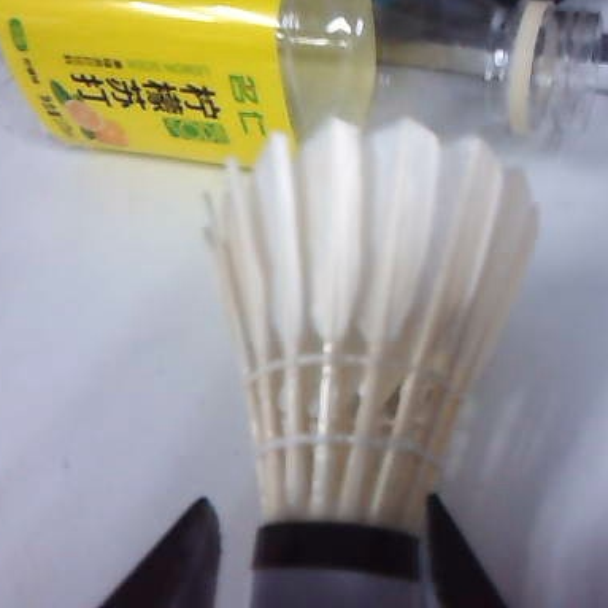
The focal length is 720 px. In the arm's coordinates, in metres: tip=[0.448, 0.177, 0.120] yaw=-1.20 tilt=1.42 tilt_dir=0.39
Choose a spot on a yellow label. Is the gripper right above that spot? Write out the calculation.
Yellow label: pixel (146, 37)
Where the gripper would land: (325, 508)
Gap right in the picture ≈ -0.051 m
Gap up in the picture ≈ 0.112 m
Picture right, in the arm's axes = (cos(yaw), sin(yaw)) = (cos(-1.20), sin(-1.20)) = (0.362, -0.932)
Picture up, in the arm's axes = (-sin(yaw), cos(yaw)) = (0.932, 0.362)
Move = gap right · picture right + gap up · picture up = -0.051 · (0.362, -0.932) + 0.112 · (0.932, 0.362) = (0.086, 0.088) m
Goal = tip + move = (0.448, 0.177) + (0.086, 0.088) = (0.534, 0.265) m
Distance to move = √(0.086² + 0.088²) = 0.123 m
Lined up (within 0.02 m)? 0.123 ≥ 0.02, so no
